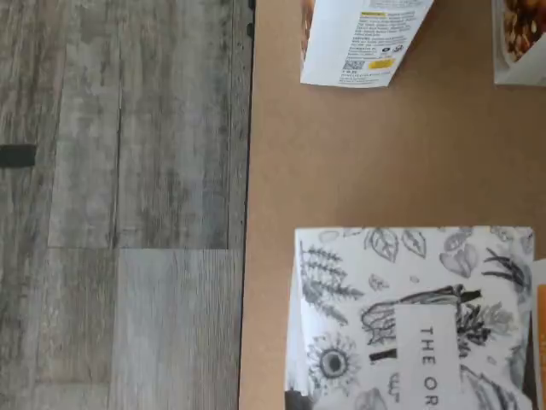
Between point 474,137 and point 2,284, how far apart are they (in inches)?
13.73

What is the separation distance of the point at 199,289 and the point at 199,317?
0.02 metres

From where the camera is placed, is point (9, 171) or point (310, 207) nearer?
point (310, 207)

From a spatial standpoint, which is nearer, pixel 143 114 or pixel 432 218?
pixel 432 218

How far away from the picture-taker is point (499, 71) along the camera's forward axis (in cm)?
33.5

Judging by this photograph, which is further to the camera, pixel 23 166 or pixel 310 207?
pixel 23 166

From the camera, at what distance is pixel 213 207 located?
39.8 cm

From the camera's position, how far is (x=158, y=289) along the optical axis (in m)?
0.39

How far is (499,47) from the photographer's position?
0.33 meters

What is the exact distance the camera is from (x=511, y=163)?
1.091ft

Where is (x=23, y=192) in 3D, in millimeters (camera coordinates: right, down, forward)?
(-196, -17, 395)

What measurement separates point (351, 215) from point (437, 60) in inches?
4.74

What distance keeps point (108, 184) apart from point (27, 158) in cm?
6.6

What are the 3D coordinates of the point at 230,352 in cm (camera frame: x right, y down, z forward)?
(-3.6, 10.1, 37.8)

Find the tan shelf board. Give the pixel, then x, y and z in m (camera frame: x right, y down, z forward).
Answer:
(341, 154), at (0.039, -0.039, 0.331)

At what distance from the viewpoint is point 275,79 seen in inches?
13.38

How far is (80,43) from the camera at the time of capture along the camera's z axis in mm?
419

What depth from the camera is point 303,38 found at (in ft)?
1.00
